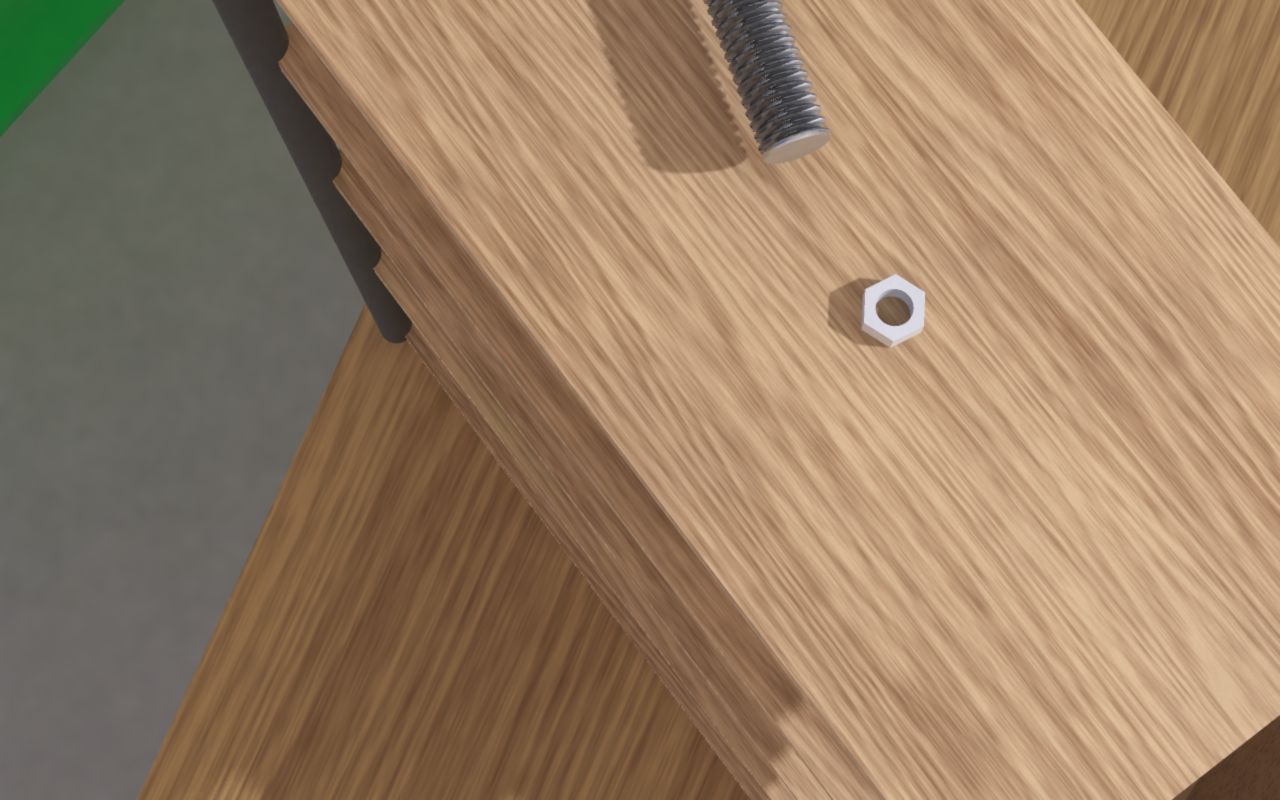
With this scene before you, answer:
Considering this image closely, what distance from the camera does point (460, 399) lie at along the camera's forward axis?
1222mm

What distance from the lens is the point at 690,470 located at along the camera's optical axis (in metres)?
0.639

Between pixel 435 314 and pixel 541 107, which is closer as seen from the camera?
pixel 541 107

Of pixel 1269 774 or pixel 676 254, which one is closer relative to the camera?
pixel 676 254

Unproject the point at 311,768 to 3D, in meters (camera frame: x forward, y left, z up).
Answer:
(1.196, 0.165, -0.185)

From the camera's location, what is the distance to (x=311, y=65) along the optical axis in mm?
810

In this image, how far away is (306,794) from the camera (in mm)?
1193

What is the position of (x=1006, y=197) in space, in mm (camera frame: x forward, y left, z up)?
(654, -100, 55)

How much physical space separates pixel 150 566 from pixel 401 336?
0.877 meters

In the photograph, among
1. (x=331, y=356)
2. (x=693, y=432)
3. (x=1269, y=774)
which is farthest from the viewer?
(x=331, y=356)

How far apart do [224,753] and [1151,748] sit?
0.673 metres

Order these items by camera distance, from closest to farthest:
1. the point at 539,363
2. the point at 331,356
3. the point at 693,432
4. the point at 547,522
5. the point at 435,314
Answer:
the point at 693,432
the point at 539,363
the point at 435,314
the point at 547,522
the point at 331,356

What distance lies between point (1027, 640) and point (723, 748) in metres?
0.571

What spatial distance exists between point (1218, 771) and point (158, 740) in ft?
3.591

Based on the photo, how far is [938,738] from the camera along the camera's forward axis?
625mm

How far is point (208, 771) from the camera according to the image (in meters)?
1.195

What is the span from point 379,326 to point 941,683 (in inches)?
24.64

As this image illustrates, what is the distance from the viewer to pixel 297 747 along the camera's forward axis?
1.198 metres

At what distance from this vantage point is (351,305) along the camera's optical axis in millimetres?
2076

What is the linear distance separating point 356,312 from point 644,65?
4.708 feet

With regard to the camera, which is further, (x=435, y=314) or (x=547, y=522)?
(x=547, y=522)

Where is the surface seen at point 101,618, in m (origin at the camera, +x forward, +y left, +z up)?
(2.024, 0.457, -0.185)

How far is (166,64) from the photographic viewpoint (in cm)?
211.9
